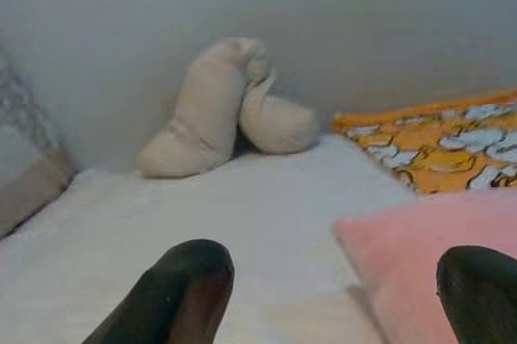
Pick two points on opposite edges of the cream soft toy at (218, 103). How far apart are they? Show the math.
Physical size ≈ 27.7 cm
Edge pixels: (206, 49), (230, 158)
Size in the image = √((230 − 206)² + (158 − 49)²) = 112 px
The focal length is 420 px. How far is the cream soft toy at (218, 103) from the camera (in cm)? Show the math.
Distance = focal length × physical size / size in the image = 420 × 27.7 / 112 = 103.9 cm
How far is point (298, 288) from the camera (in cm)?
51.7
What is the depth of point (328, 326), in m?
0.44
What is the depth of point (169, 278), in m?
0.08
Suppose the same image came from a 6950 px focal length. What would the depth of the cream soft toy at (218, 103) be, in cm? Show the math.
Distance = focal length × physical size / size in the image = 6950 × 27.7 / 112 = 1718.9 cm
